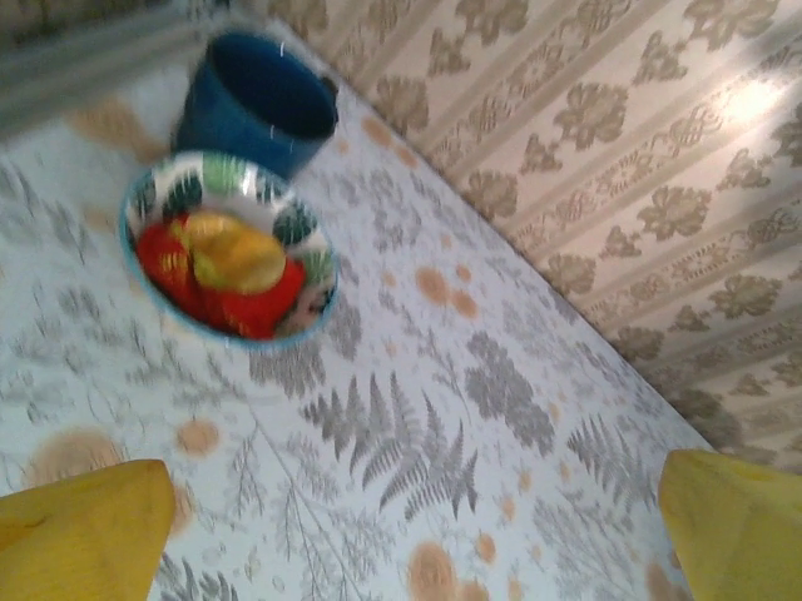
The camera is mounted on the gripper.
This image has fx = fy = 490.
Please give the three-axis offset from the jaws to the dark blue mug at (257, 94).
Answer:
106 mm to the left, 54 mm up, 299 mm forward.
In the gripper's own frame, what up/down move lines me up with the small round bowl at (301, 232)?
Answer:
26 mm down.
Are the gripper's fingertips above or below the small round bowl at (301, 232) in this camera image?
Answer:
Below.
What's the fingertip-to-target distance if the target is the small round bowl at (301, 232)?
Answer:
247 mm.
